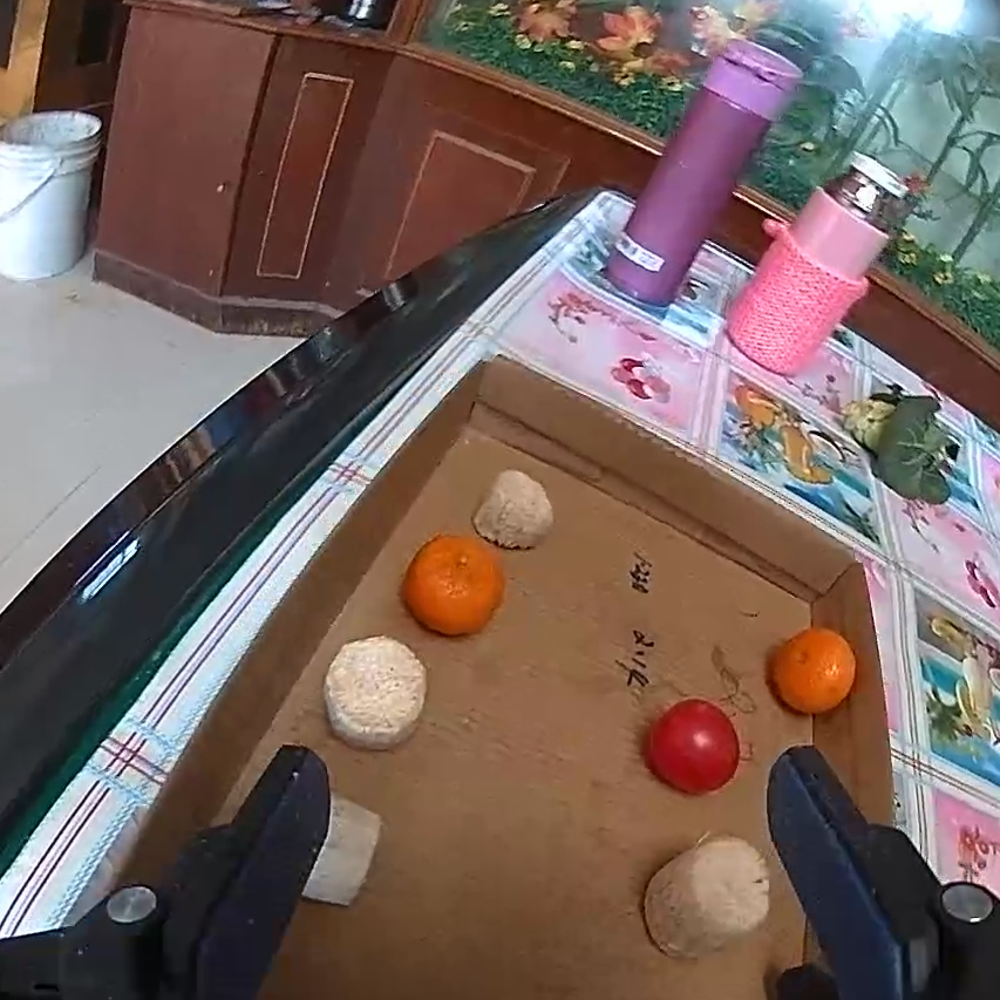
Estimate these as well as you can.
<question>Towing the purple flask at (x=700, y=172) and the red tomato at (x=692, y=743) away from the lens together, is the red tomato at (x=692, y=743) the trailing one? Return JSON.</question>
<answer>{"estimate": "yes"}</answer>
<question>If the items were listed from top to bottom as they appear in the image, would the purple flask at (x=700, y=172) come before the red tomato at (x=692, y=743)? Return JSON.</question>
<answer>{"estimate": "yes"}</answer>
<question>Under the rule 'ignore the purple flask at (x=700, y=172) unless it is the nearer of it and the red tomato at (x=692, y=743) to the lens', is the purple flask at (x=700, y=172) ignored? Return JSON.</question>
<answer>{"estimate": "yes"}</answer>
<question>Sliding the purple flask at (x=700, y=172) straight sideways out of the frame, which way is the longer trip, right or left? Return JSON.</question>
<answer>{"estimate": "left"}</answer>
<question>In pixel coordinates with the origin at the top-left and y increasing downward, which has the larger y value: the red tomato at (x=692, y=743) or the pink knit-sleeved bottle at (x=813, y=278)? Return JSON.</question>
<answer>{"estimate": "the red tomato"}</answer>
